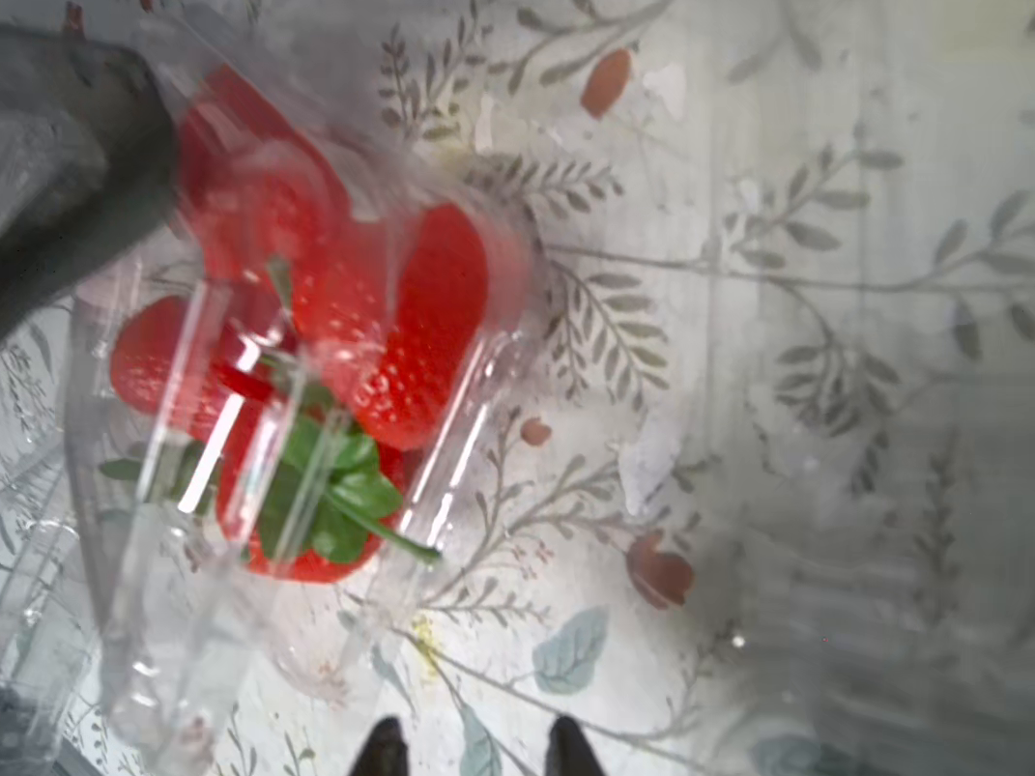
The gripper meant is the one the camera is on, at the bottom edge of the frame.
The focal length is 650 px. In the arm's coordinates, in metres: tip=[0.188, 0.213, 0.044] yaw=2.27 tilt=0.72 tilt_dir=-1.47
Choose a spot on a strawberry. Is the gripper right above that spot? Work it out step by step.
Strawberry: at (391, 367)
Where the gripper would land: (599, 654)
Gap right in the picture: about -0.019 m
Gap up in the picture: about 0.052 m
Picture right, in the arm's axes = (cos(yaw), sin(yaw)) = (cos(2.27), sin(2.27)) = (-0.644, 0.765)
Picture up, in the arm's axes = (-sin(yaw), cos(yaw)) = (-0.765, -0.644)
Move = gap right * picture right + gap up * picture up = -0.019 * (-0.644, 0.765) + 0.052 * (-0.765, -0.644) = (-0.028, -0.048) m
Goal = tip + move = (0.188, 0.213) + (-0.028, -0.048) = (0.160, 0.165) m
Length of the move = sqrt((-0.028)^2 + (-0.048)^2) = 0.056 m
Lined up (within 0.02 m)? 0.056 >= 0.02, so no
